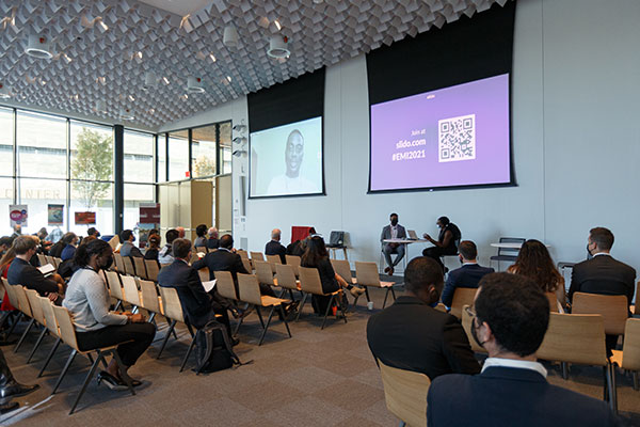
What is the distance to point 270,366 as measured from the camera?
13.1ft

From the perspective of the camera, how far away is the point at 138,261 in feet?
22.5

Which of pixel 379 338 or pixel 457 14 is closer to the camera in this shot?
pixel 379 338

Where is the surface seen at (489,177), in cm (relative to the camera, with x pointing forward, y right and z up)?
(759, 325, 69)

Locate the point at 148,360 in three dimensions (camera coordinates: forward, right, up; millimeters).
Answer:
(4250, -1840, -1576)

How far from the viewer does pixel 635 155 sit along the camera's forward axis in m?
6.20

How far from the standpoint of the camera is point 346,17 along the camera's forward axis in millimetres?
7852

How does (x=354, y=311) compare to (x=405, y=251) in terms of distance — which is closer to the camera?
(x=354, y=311)

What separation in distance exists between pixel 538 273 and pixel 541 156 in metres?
4.53

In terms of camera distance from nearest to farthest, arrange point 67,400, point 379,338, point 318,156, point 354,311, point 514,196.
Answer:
point 379,338, point 67,400, point 354,311, point 514,196, point 318,156

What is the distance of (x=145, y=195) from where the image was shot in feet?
53.5

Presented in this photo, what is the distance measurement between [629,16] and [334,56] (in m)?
5.66

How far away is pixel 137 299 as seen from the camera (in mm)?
4742

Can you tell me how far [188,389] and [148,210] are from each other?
11.7 metres

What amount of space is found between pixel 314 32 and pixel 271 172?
4799 mm

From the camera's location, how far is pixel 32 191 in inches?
514

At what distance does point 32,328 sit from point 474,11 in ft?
29.4

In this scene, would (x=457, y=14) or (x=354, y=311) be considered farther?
(x=457, y=14)

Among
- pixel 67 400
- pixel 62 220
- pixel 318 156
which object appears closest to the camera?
pixel 67 400

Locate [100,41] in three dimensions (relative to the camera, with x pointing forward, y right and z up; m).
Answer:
(8.59, -4.76, 3.74)

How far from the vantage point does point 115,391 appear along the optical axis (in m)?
3.48

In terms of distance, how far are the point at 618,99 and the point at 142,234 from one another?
13.6 m

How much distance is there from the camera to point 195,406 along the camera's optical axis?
10.4 ft
